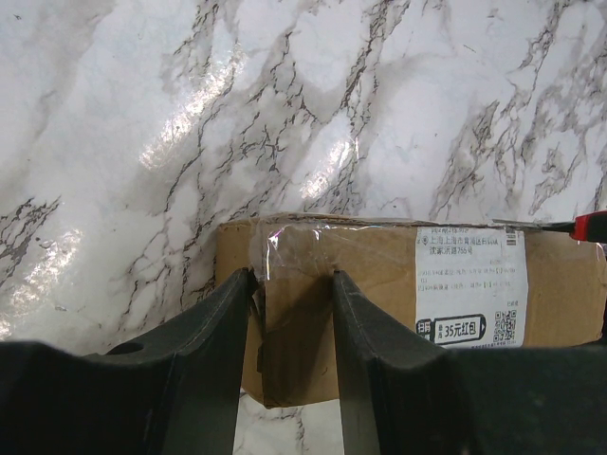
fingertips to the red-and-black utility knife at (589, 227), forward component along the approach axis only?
The red-and-black utility knife at (589, 227): 33 mm.
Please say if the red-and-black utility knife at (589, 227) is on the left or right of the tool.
The answer is right.
